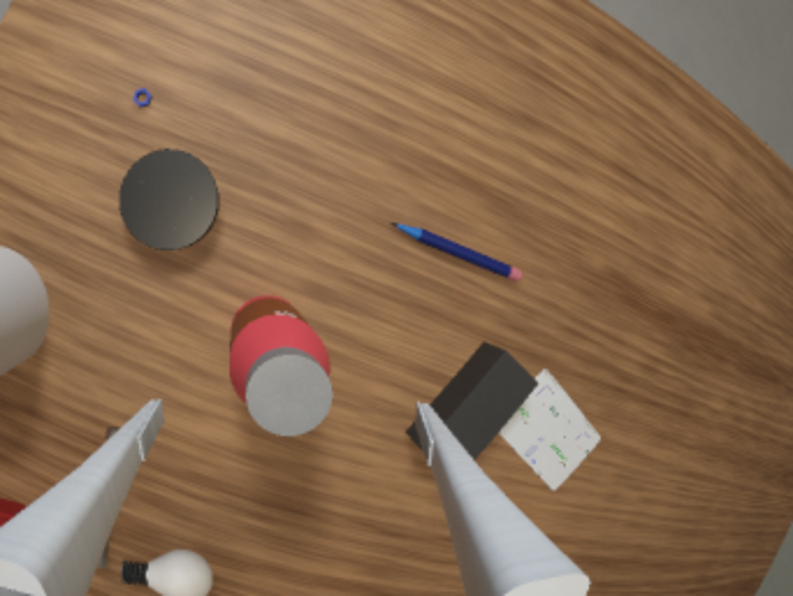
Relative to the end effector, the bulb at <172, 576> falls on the left.
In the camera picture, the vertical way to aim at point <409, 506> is down.
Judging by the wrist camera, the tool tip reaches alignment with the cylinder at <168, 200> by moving up.
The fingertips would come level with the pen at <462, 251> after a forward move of 17.8 centimetres.
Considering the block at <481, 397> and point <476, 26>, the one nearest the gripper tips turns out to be the block at <481, 397>.
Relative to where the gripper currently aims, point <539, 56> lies 16.1 centimetres right and 13.0 centimetres up.
